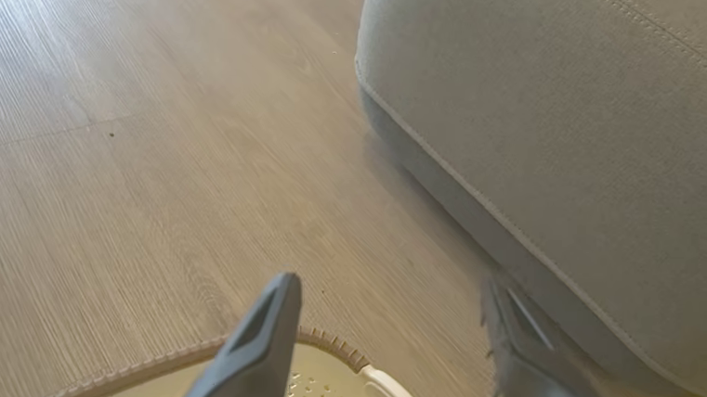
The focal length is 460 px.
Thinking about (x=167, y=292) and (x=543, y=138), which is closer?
(x=543, y=138)

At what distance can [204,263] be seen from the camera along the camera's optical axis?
0.506 m

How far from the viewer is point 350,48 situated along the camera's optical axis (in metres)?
0.855

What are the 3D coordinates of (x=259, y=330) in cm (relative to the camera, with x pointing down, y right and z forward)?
(2.5, -1.8, 8.7)

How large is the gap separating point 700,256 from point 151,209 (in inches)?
21.45

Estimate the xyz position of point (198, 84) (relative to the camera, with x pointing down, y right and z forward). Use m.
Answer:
(-0.165, -0.225, 0.703)

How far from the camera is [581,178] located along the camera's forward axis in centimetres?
38.7

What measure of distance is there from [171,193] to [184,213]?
0.034 meters

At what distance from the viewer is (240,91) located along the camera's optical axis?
0.711 meters

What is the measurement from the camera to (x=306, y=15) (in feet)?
2.969

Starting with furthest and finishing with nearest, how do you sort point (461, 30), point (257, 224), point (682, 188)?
1. point (257, 224)
2. point (461, 30)
3. point (682, 188)

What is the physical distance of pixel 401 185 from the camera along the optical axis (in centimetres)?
64.6

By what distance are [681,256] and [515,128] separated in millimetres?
182

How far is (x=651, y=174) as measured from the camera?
340 mm

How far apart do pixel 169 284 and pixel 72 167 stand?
199 mm

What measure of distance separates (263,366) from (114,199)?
0.525m

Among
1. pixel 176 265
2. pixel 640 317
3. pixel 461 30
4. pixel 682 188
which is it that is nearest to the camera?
pixel 682 188

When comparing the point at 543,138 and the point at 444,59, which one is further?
the point at 444,59

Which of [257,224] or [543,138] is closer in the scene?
[543,138]

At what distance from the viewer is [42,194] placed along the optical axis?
52.7 centimetres

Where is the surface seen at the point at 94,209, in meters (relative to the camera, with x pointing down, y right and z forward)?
(0.013, -0.283, 0.526)

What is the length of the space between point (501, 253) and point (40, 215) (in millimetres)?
501

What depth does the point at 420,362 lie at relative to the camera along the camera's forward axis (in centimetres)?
47.1
